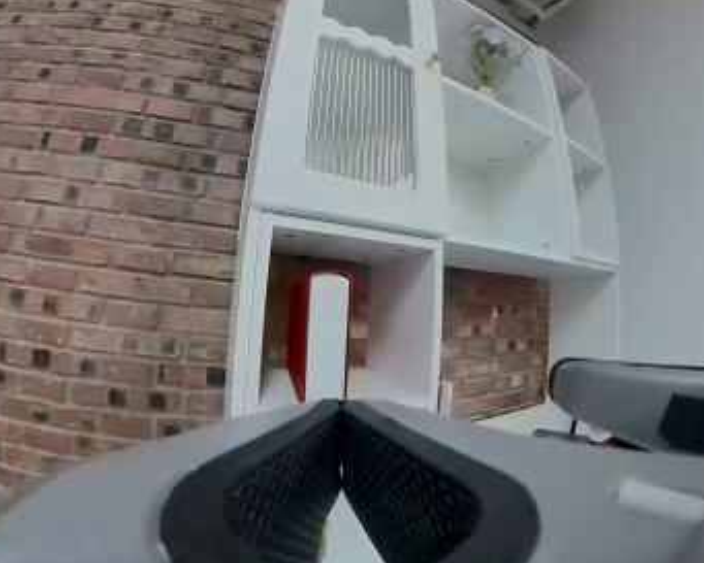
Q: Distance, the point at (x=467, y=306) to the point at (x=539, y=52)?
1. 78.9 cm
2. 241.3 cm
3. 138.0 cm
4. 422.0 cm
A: 1
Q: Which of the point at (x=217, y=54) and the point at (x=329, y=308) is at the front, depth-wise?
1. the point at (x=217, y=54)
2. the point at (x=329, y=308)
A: 2
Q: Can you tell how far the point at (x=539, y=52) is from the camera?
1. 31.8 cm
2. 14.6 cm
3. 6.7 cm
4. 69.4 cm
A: 4
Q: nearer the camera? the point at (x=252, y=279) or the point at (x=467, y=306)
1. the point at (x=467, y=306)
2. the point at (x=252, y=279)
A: 2
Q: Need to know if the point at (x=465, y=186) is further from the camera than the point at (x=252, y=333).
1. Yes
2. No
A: 1
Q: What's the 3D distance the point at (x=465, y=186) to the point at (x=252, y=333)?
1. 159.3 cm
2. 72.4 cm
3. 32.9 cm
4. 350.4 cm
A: 2
